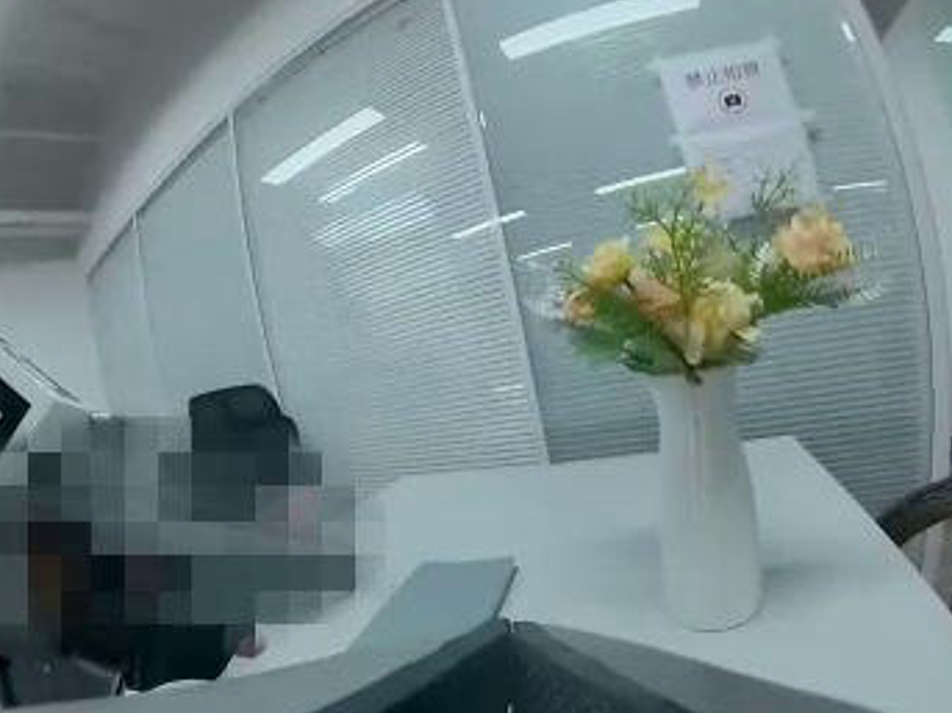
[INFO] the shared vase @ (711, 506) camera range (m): 0.313
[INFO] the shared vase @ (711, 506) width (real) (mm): 76
